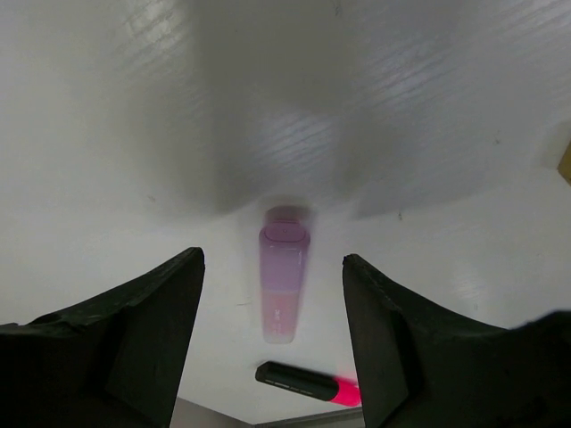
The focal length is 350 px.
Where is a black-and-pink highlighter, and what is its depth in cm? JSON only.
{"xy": [308, 383], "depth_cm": 30.7}
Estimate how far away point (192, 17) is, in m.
0.108
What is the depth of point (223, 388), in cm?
35.7
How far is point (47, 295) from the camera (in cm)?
22.8
